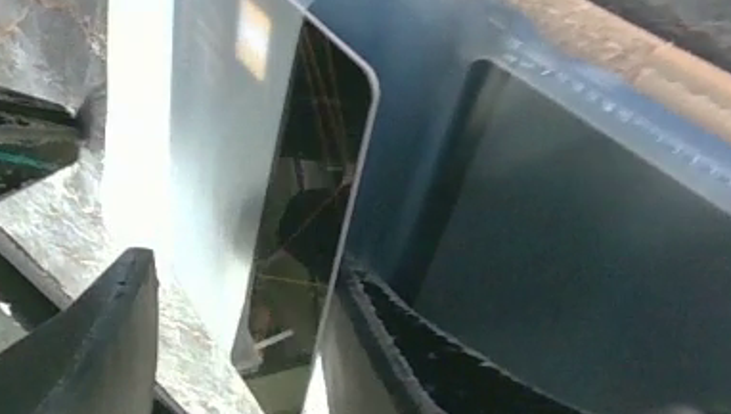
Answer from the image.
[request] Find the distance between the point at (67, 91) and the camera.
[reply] 20.2 centimeters
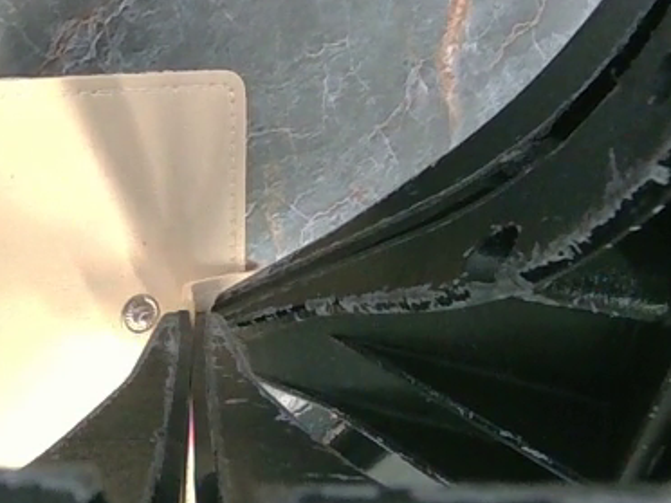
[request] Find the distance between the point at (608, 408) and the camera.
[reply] 12.8 centimeters
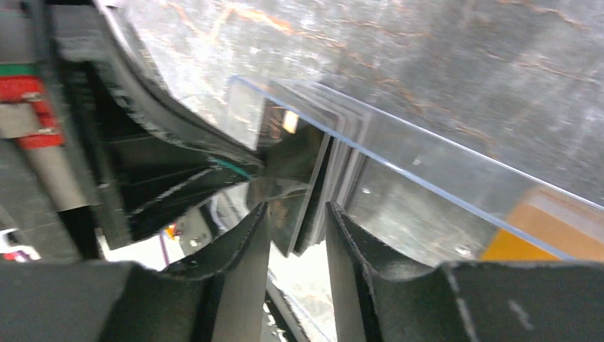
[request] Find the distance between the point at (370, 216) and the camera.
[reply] 18.9 centimeters
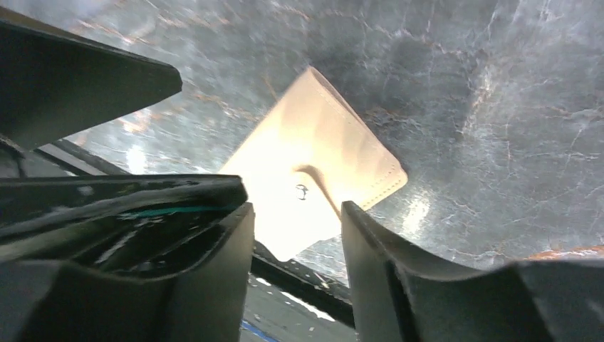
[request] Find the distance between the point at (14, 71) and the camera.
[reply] 11.1 centimeters
